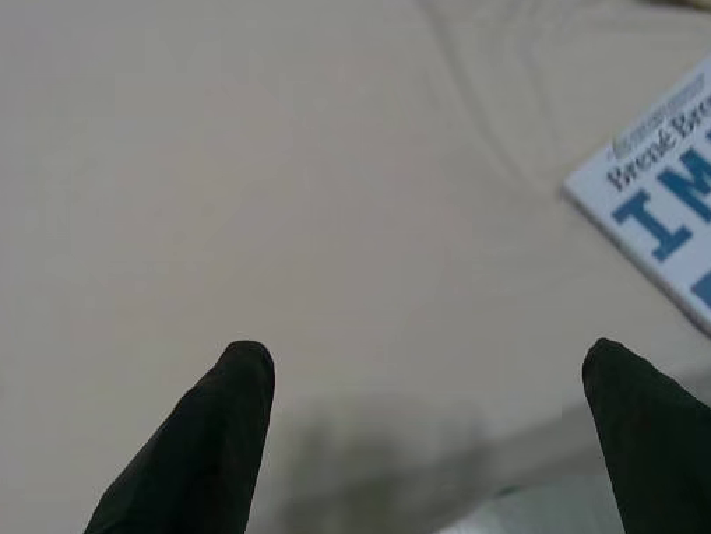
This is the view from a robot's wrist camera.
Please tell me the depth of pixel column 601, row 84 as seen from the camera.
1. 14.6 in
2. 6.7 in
1
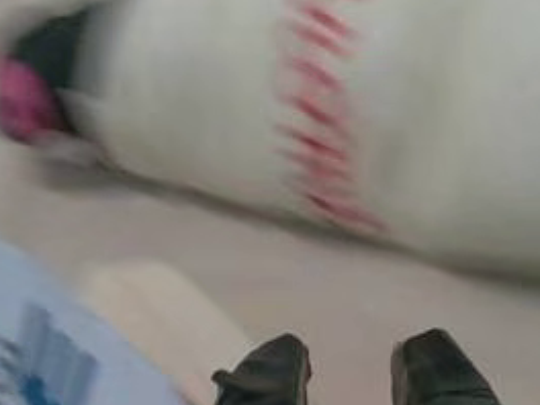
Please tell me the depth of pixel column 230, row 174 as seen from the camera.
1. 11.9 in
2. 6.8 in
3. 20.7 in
1
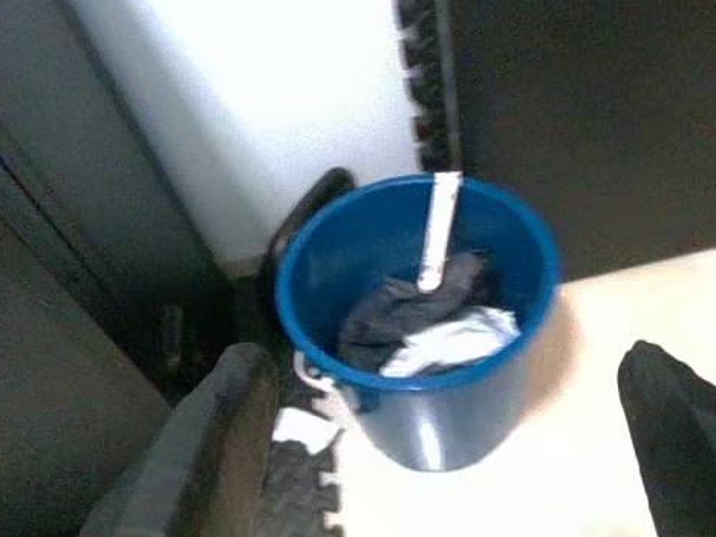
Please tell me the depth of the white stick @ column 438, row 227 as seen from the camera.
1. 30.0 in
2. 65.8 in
1
